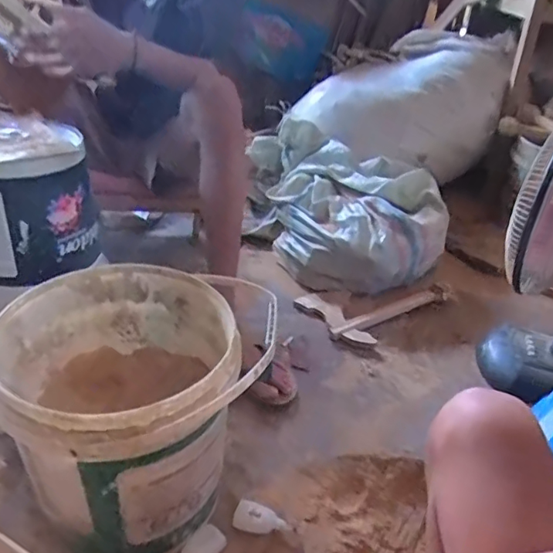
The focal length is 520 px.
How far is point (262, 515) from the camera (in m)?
0.795
